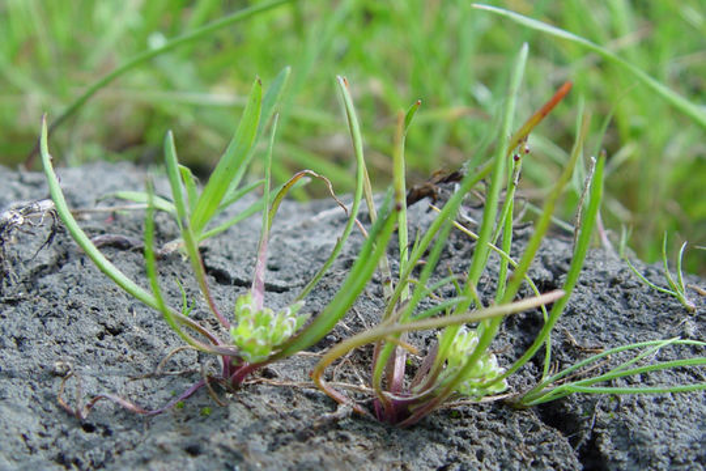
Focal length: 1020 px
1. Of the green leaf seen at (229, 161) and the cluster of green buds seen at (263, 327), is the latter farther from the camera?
No
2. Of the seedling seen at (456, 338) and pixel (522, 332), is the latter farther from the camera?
Yes
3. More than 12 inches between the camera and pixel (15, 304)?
No
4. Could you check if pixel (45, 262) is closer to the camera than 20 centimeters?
Yes
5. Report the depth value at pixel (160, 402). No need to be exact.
13 centimeters.
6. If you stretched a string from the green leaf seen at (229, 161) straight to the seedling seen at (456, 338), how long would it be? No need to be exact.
About 4 centimeters apart.
